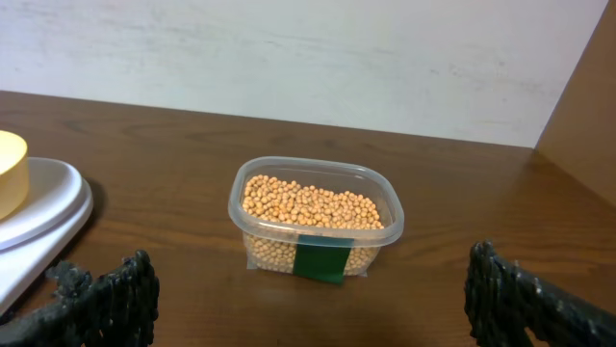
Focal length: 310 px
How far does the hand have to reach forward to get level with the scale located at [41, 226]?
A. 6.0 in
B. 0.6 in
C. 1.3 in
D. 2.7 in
A
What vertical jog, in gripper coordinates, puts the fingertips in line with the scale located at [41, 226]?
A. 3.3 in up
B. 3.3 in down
B
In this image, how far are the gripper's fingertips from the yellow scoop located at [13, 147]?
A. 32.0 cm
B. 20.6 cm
A
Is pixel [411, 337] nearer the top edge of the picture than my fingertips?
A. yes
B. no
B
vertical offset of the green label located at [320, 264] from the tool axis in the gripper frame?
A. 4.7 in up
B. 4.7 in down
B
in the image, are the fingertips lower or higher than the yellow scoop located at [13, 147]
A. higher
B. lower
B
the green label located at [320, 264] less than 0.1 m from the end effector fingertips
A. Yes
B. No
B
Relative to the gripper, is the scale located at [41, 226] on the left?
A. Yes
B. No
A
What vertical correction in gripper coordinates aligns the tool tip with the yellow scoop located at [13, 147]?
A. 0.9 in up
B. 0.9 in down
B
